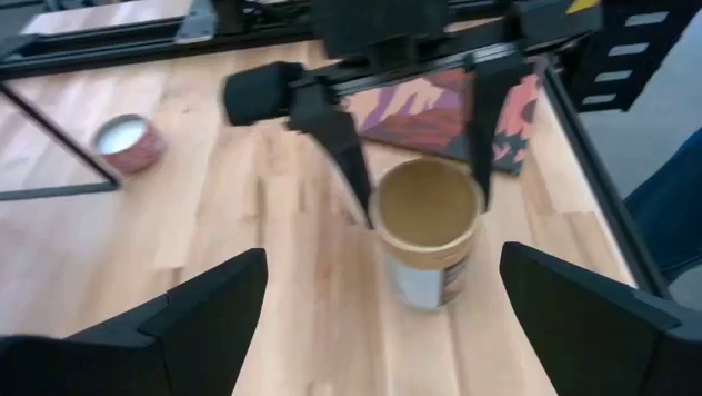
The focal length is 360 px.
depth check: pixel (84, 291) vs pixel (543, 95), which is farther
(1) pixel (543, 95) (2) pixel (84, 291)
(1) pixel (543, 95)

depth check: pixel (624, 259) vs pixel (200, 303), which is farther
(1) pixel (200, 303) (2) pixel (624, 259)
(2) pixel (624, 259)

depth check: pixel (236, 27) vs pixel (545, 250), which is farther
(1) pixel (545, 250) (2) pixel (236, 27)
(2) pixel (236, 27)

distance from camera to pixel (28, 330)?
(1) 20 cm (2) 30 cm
(2) 30 cm

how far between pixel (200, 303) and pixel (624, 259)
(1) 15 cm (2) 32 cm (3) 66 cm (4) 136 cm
(2) 32 cm

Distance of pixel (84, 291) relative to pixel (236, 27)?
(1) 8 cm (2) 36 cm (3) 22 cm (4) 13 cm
(2) 36 cm

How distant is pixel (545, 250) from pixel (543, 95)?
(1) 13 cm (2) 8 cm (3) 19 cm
(3) 19 cm

